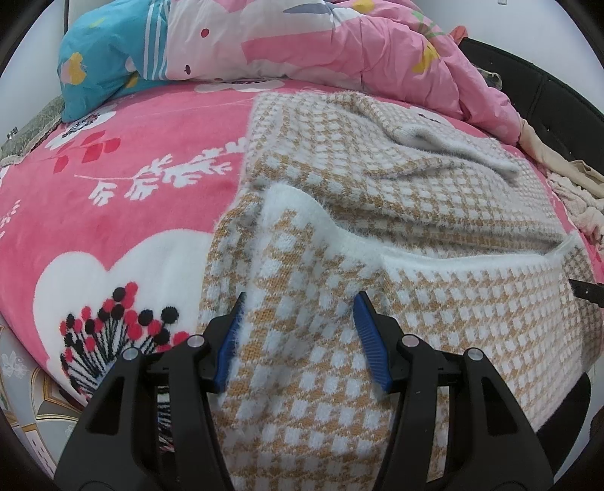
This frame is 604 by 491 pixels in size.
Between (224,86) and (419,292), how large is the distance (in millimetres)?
505

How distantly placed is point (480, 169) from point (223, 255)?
21.8 centimetres

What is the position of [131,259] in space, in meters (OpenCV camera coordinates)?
(-0.115, 0.013, 0.124)

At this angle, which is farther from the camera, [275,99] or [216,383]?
[275,99]

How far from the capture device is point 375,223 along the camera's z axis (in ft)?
0.46

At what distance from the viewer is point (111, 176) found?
6.93 inches

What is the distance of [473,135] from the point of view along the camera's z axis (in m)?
0.38

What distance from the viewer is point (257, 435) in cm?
7.1

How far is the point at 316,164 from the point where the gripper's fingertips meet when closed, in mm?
84

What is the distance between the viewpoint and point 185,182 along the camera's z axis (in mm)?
174

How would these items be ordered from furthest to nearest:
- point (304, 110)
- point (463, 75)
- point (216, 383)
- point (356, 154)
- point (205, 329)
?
point (463, 75) > point (304, 110) > point (356, 154) > point (205, 329) > point (216, 383)

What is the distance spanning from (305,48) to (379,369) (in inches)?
19.20

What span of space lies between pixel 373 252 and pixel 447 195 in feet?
0.25

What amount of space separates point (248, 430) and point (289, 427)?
0.02 meters

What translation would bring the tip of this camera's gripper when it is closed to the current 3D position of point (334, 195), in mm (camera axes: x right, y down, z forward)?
(19, -61, 3)

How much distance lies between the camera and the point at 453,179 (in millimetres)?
148

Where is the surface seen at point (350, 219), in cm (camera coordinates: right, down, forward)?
(2.9, -1.3, 14.0)

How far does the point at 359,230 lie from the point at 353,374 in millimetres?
85

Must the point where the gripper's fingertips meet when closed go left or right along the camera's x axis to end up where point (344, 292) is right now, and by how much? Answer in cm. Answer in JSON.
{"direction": "right", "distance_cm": 2.0}

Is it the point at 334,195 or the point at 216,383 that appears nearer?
the point at 216,383

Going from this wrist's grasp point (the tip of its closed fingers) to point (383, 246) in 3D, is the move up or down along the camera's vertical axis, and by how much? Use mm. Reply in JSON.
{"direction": "up", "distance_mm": 31}

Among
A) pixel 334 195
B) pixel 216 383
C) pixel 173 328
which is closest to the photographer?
pixel 216 383

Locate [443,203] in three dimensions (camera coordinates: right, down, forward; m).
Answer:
(0.096, -0.026, 0.137)

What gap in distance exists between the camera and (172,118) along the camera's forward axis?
25.9 centimetres

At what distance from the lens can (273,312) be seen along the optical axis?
9.1 centimetres

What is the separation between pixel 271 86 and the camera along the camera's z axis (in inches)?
15.26

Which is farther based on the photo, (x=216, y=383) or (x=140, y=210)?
(x=140, y=210)
